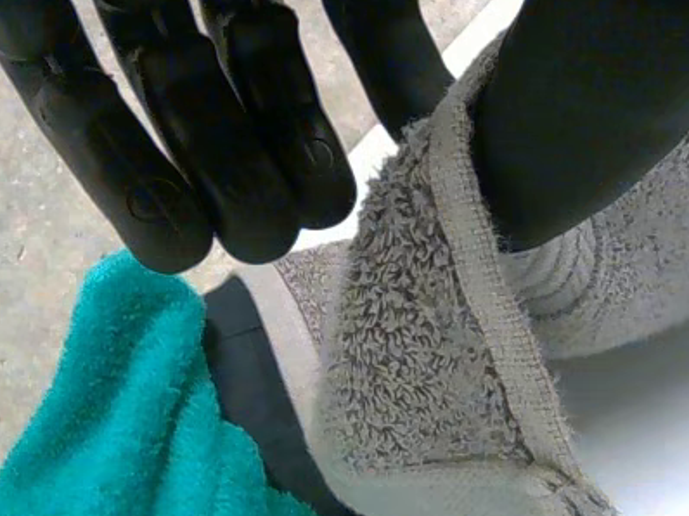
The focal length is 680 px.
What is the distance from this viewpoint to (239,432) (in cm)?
25.3

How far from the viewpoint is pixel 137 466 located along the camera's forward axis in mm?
236

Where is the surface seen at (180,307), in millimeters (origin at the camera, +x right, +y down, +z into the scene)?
(-69, 21, 287)

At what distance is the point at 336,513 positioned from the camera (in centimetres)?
23.3

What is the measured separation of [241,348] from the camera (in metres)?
0.29

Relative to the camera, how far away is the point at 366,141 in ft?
2.23

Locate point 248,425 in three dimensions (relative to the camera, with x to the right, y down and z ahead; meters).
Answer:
(-0.037, 0.065, 0.263)

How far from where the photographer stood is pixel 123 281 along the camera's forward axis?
273mm

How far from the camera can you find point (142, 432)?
245mm

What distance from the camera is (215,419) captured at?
0.846 feet

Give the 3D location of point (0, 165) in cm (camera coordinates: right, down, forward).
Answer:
(-27.5, -7.4, 53.8)

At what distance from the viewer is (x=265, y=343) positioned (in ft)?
0.96
